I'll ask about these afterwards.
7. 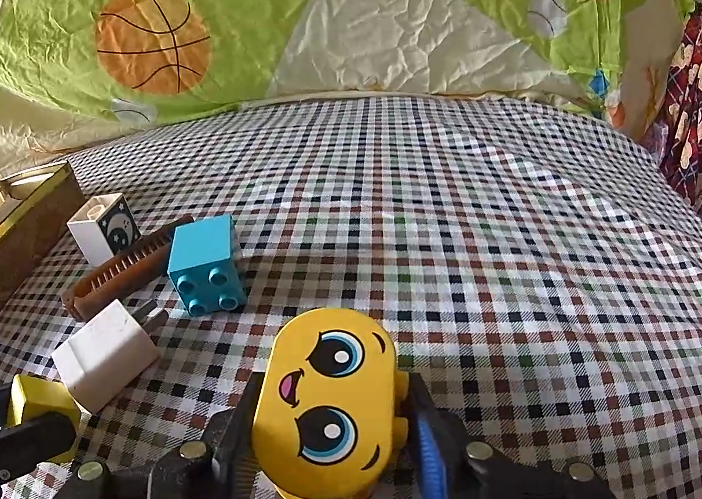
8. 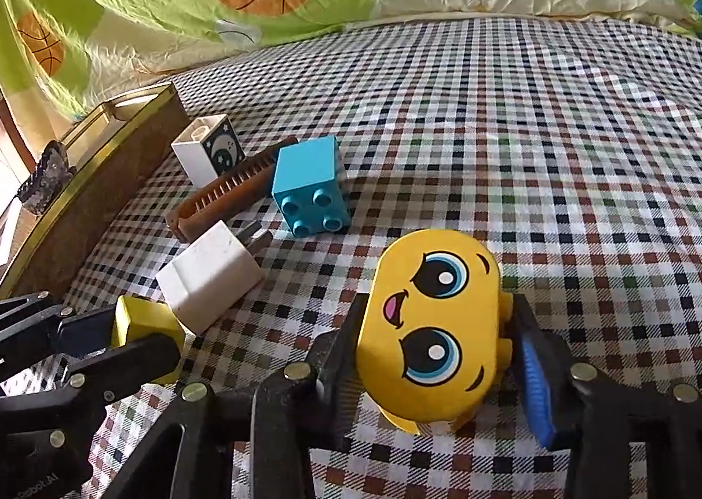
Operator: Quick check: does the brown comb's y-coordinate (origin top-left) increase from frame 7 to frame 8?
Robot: no
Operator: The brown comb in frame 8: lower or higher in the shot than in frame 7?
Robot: higher
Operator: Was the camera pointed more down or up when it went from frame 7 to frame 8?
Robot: down
